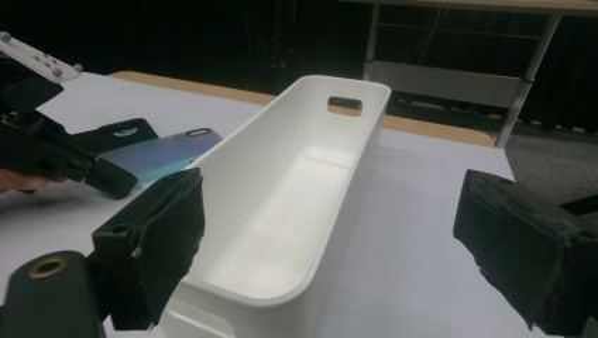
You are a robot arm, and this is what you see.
Input: Guess how far the point at (522,307) is from the lens. (in cm) Roughly is fine. Just the number.
Output: 7
Input: Can you measure the point at (126,292) to the point at (271,275) in cm? Roughly is fine. Just the number.
Output: 18
Input: Work out how far the point at (208,251) is from the point at (141,235). (in cm) Roughly is fine. Just the number.
Output: 17
